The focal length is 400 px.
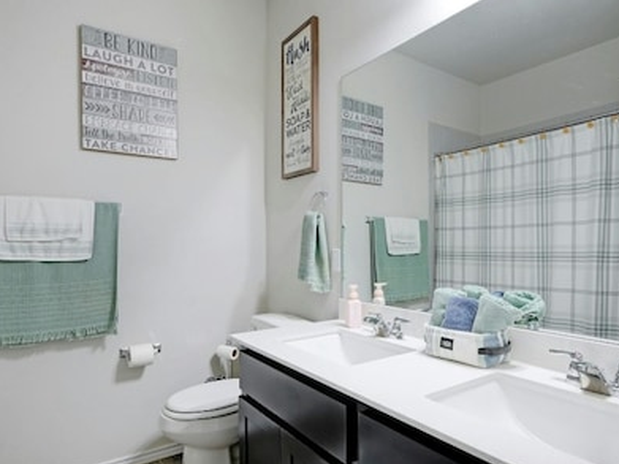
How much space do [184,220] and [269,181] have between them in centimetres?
57

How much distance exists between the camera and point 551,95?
1.15 meters

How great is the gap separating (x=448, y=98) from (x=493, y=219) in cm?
47

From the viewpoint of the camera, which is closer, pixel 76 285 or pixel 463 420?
pixel 463 420

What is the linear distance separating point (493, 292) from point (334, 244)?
836mm

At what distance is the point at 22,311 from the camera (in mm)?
1834

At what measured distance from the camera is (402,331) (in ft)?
5.08

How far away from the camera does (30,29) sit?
1.94 meters

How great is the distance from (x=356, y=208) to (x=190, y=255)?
1.01 meters

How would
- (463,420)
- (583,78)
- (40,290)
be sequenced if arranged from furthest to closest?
(40,290), (583,78), (463,420)

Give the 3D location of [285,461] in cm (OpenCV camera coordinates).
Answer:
(-7, 72, 124)

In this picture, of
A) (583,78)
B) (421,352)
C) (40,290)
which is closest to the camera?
(583,78)

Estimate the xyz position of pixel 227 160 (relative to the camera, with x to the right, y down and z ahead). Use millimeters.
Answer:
(-475, -409, 2407)

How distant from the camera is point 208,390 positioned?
195cm

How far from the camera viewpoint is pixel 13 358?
186 centimetres

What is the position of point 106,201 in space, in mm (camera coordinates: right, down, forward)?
(-1004, -143, 2066)

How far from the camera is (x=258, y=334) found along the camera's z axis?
62.3 inches

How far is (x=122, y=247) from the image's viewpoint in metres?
2.10

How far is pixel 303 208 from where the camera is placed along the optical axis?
2.19 m

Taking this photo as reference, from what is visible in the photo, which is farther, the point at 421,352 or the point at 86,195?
the point at 86,195

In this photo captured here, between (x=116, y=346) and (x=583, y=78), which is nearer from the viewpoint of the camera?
(x=583, y=78)

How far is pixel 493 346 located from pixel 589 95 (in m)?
0.72

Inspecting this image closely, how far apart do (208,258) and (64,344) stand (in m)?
0.80
